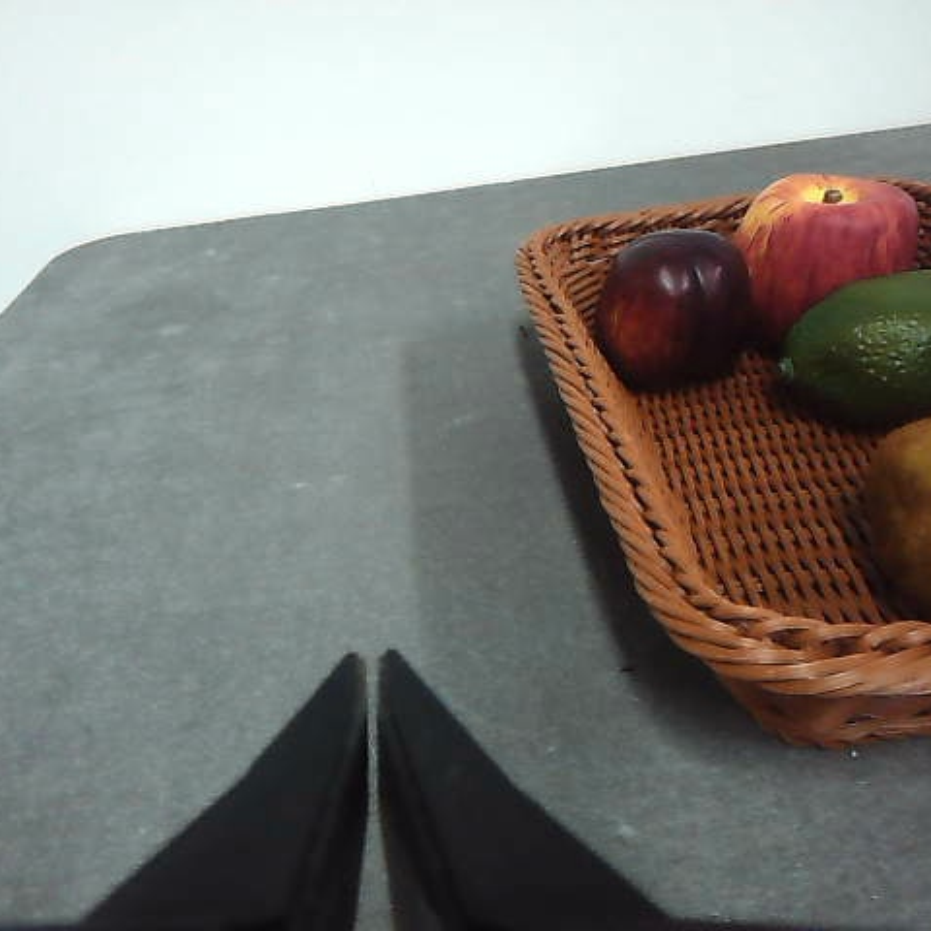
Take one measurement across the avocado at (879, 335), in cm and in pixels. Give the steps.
Physical size ≈ 5.4 cm
Endpoints: (879, 278), (879, 425)
Size in pixels = 425 - 278 = 147 px
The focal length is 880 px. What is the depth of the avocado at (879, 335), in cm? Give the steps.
Distance from the camera = focal length × physical size / size in pixels = 880 × 5.4 / 147 = 32.3 cm
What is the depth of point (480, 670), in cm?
27.4
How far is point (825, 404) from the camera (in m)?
0.330
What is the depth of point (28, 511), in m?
0.388
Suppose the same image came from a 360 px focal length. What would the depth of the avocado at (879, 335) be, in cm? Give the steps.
Distance from the camera = focal length × physical size / size in pixels = 360 × 5.4 / 147 = 13.2 cm
